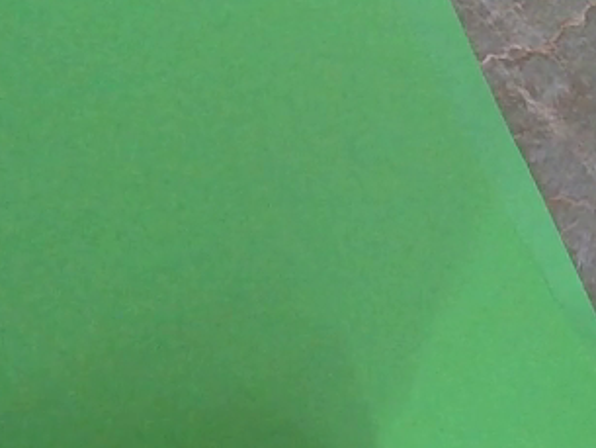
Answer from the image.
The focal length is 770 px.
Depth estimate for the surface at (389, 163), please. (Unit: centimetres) That's 11.7 cm.
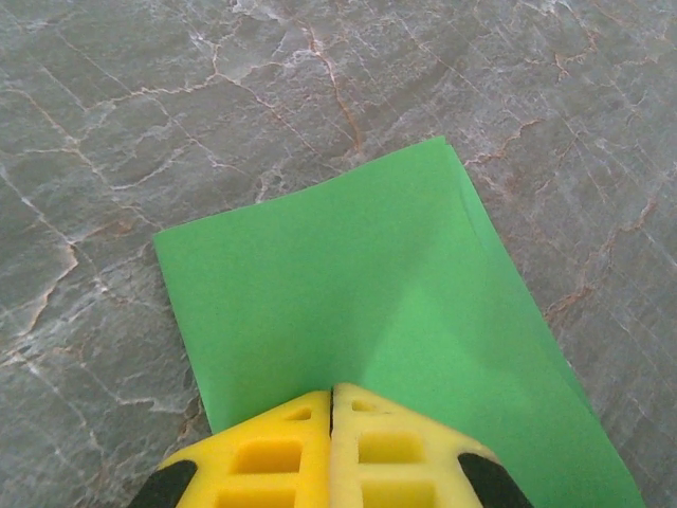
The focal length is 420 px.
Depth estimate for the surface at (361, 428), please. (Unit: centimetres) That's 7.2 cm.
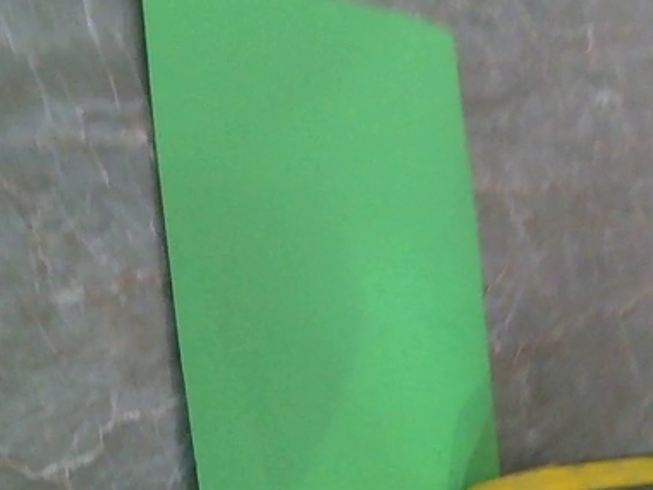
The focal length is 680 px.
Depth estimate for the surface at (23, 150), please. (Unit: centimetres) That's 13.5 cm.
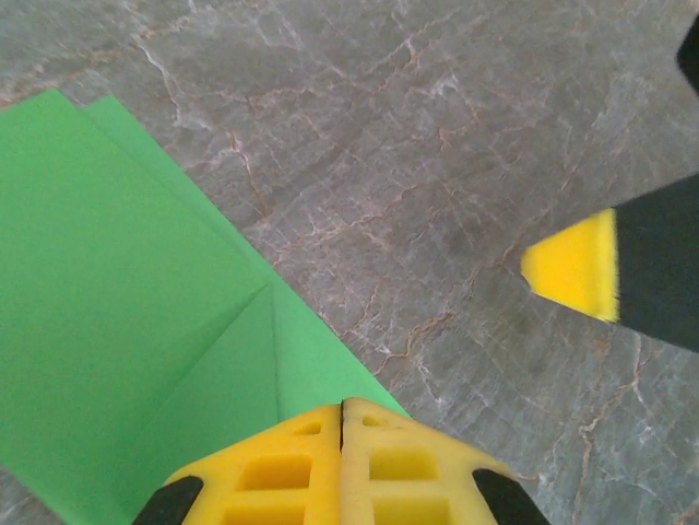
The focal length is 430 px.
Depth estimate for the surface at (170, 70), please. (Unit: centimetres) That's 18.0 cm.
